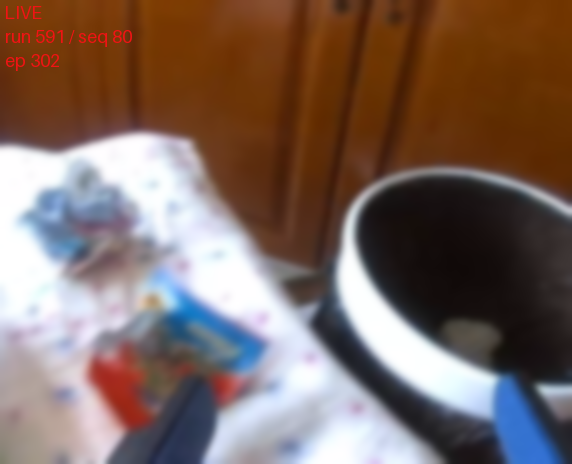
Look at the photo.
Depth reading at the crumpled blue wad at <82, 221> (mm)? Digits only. 276
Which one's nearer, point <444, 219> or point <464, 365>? point <464, 365>
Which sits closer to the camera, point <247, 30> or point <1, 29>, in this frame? point <247, 30>
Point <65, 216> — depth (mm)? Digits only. 273
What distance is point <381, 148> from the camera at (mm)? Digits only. 755
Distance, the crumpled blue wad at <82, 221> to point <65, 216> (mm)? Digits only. 12
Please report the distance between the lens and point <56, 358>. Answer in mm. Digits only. 238
